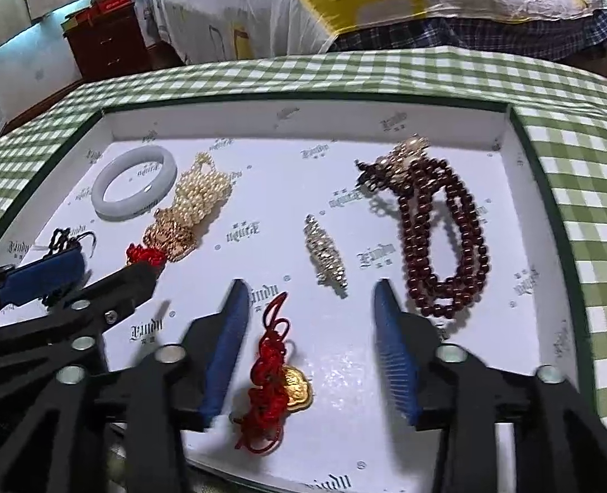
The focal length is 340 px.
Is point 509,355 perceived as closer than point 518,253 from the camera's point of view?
Yes

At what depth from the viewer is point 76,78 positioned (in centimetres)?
180.4

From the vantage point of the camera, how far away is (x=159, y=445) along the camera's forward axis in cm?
5.5

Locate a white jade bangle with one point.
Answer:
(135,182)

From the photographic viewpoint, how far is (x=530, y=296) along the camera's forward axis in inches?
5.35

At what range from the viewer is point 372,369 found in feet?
0.43

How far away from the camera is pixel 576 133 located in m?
0.19

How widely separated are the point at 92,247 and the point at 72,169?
0.311 ft

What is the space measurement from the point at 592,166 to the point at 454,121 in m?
0.12

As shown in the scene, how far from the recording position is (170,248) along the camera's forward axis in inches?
7.08

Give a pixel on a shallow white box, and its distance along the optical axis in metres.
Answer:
(544, 201), 0.134 metres

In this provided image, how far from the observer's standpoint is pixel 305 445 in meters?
0.12

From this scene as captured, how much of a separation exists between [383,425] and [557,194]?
17.2cm

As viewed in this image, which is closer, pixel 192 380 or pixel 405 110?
pixel 192 380

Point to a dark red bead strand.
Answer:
[444,234]

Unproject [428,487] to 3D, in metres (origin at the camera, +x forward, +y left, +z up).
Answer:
(0.098, -0.044, -0.091)

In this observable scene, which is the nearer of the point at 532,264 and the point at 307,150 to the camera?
the point at 532,264

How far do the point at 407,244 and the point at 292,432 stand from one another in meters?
0.09

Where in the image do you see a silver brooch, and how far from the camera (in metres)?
(326, 259), 0.162 metres

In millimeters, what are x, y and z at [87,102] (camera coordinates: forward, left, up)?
(432, 345, 215)

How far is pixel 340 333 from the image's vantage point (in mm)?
144
